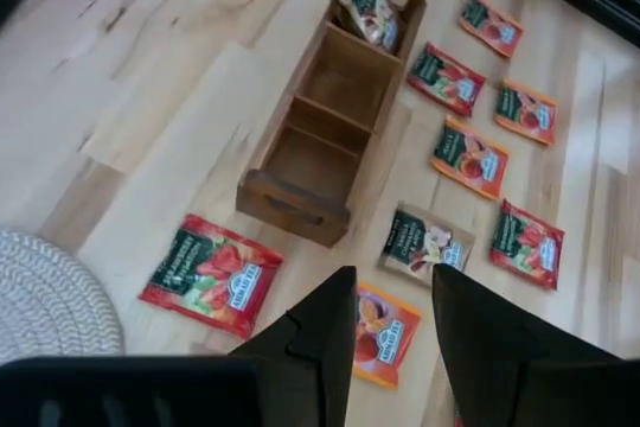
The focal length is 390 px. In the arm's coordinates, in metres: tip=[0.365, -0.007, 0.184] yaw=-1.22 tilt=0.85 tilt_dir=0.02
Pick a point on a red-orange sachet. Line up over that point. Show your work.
Red-orange sachet: pixel (382, 337)
Where the gripper would land: (287, 350)
Offset right in the picture ~ 0.069 m
Offset up in the picture ~ 0.011 m
Picture right, in the arm's axes = (cos(yaw), sin(yaw)) = (cos(-1.22), sin(-1.22)) = (0.344, -0.939)
Picture up, in the arm's axes = (-sin(yaw), cos(yaw)) = (0.939, 0.344)
Move = offset right * picture right + offset up * picture up = 0.069 * (0.344, -0.939) + 0.011 * (0.939, 0.344) = (0.034, -0.061) m
Target = tip + move = (0.365, -0.007) + (0.034, -0.061) = (0.399, -0.068) m
Length of the move = sqrt(0.034**2 + (-0.061)**2) = 0.070 m
Lined up before moving (within 0.02 m)? 0.070 >= 0.02, so no
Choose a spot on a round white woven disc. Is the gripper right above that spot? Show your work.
Round white woven disc: pixel (29, 303)
Where the gripper would land: (287, 350)
Offset right in the picture ~ -0.154 m
Offset up in the picture ~ 0.019 m
Picture right, in the arm's axes = (cos(yaw), sin(yaw)) = (cos(-1.22), sin(-1.22)) = (0.344, -0.939)
Picture up, in the arm's axes = (-sin(yaw), cos(yaw)) = (0.939, 0.344)
Move = offset right * picture right + offset up * picture up = -0.154 * (0.344, -0.939) + 0.019 * (0.939, 0.344) = (-0.035, 0.151) m
Target = tip + move = (0.365, -0.007) + (-0.035, 0.151) = (0.330, 0.144) m
Length of the move = sqrt((-0.035)**2 + 0.151**2) = 0.155 m
Lined up (within 0.02 m)? 0.155 >= 0.02, so no
